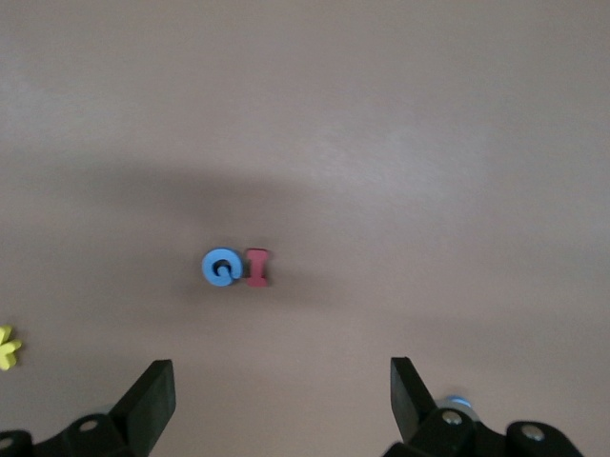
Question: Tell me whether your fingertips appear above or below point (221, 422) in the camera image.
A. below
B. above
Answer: B

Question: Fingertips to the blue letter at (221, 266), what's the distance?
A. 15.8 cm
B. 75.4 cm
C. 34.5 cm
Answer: A

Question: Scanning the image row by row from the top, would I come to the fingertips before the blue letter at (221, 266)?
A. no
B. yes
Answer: A

